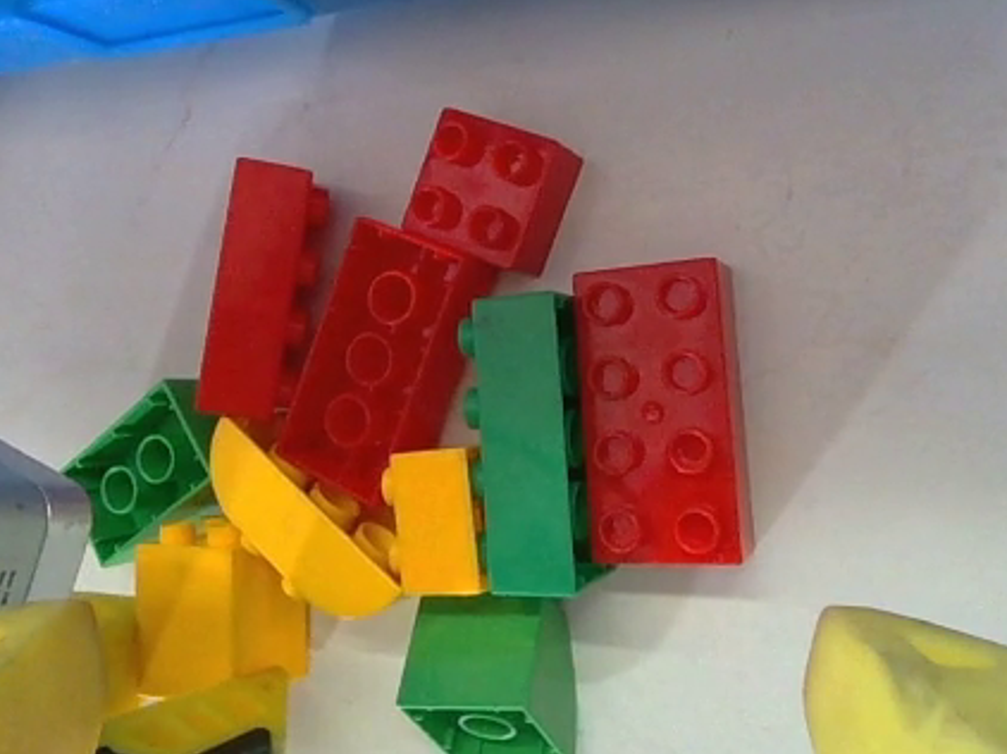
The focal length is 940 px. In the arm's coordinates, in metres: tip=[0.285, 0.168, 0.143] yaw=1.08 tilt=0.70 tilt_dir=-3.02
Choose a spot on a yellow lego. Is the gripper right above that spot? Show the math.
Yellow lego: pixel (430, 495)
Where the gripper would land: (683, 524)
Gap right in the picture ≈ -0.053 m
Gap up in the picture ≈ 0.003 m
Picture right, in the arm's axes = (cos(yaw), sin(yaw)) = (cos(1.08), sin(1.08)) = (0.471, 0.882)
Picture up, in the arm's axes = (-sin(yaw), cos(yaw)) = (-0.882, 0.471)
Move = gap right × picture right + gap up × picture up = -0.053 × (0.471, 0.882) + 0.003 × (-0.882, 0.471) = (-0.028, -0.045) m
New position = tip + move = (0.285, 0.168) + (-0.028, -0.045) = (0.257, 0.123) m
Length of the move = √((-0.028)² + (-0.045)²) = 0.053 m
Lined up (within 0.02 m)? 0.053 ≥ 0.02, so no
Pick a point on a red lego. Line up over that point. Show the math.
Red lego: pixel (664, 423)
Where the gripper would land: (683, 524)
Gap right in the picture ≈ -0.004 m
Gap up in the picture ≈ 0.020 m
Picture right, in the arm's axes = (cos(yaw), sin(yaw)) = (cos(1.08), sin(1.08)) = (0.471, 0.882)
Picture up, in the arm's axes = (-sin(yaw), cos(yaw)) = (-0.882, 0.471)
Move = gap right × picture right + gap up × picture up = -0.004 × (0.471, 0.882) + 0.020 × (-0.882, 0.471) = (-0.020, 0.006) m
New position = tip + move = (0.285, 0.168) + (-0.020, 0.006) = (0.265, 0.174) m
Length of the move = √((-0.020)² + 0.006²) = 0.021 m
Lined up before moving (within 0.02 m)? 0.021 ≥ 0.02, so no
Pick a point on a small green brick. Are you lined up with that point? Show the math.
Small green brick: pixel (487, 678)
Where the gripper would land: (683, 524)
Gap right in the picture ≈ -0.040 m
Gap up in the picture ≈ -0.035 m
Picture right, in the arm's axes = (cos(yaw), sin(yaw)) = (cos(1.08), sin(1.08)) = (0.471, 0.882)
Picture up, in the arm's axes = (-sin(yaw), cos(yaw)) = (-0.882, 0.471)
Move = gap right × picture right + gap up × picture up = -0.040 × (0.471, 0.882) + (-0.035) × (-0.882, 0.471) = (0.012, -0.052) m
New position = tip + move = (0.285, 0.168) + (0.012, -0.052) = (0.297, 0.116) m
Length of the move = √(0.012² + (-0.052)²) = 0.053 m
Lined up (within 0.02 m)? 0.053 ≥ 0.02, so no
